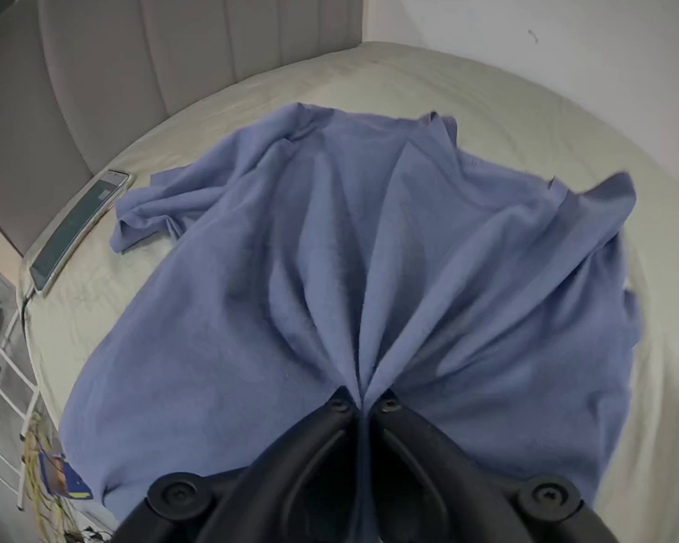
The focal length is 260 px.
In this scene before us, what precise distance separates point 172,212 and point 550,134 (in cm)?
50.3

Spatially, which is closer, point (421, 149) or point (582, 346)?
point (582, 346)

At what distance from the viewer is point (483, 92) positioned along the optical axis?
37.5 cm

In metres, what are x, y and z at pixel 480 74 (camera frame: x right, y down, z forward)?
(0.342, -0.503, 0.476)

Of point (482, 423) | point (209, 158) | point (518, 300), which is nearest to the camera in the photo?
point (482, 423)

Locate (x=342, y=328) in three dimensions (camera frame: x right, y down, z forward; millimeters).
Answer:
(1, 27, 120)

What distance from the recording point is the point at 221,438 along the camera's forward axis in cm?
9.9

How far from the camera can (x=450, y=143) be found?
20.8 centimetres

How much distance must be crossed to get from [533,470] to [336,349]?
12.5 centimetres

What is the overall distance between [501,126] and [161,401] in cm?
44.8

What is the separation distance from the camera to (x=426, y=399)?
0.11m

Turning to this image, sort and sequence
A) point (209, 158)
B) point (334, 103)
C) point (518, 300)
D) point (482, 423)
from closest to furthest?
point (482, 423)
point (518, 300)
point (209, 158)
point (334, 103)

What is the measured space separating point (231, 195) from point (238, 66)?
44.2 centimetres

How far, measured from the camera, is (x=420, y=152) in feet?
0.65

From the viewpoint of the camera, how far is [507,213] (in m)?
0.15

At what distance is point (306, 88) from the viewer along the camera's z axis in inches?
13.67

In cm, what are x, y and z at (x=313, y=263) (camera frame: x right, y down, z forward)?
(-1.4, -0.5, 14.5)

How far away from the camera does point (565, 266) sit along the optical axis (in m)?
0.13

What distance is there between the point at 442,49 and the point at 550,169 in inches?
31.43

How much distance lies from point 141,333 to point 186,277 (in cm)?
4.3

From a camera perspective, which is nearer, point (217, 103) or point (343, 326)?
point (343, 326)

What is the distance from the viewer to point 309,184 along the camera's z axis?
0.18 m
